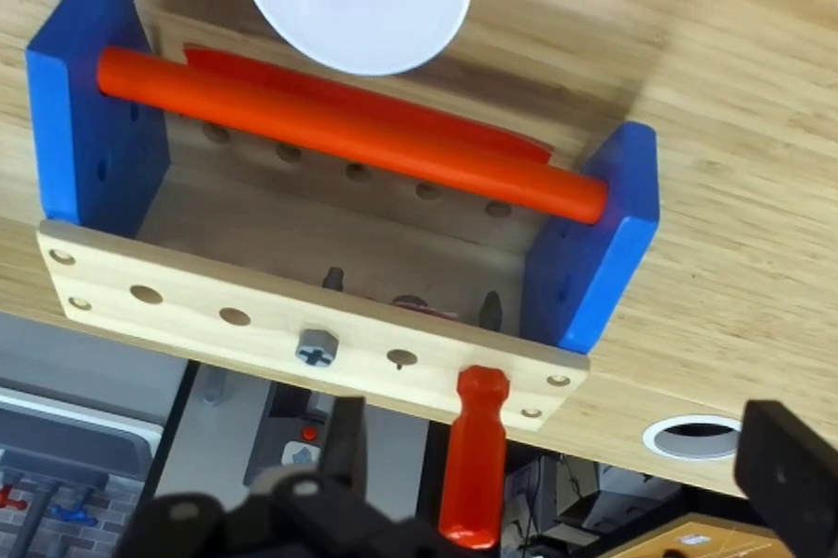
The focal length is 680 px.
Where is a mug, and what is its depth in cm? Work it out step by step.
Location: (369, 29)
Edges: (281, 38), (454, 38)
Apparent size = 454 - 281 = 173 px
Real size ≈ 6.1 cm
Distance = focal length · real size / apparent size = 680 · 6.1 / 173 = 24.0 cm
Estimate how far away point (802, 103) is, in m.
0.321
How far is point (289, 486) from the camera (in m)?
0.115
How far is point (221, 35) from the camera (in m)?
0.342
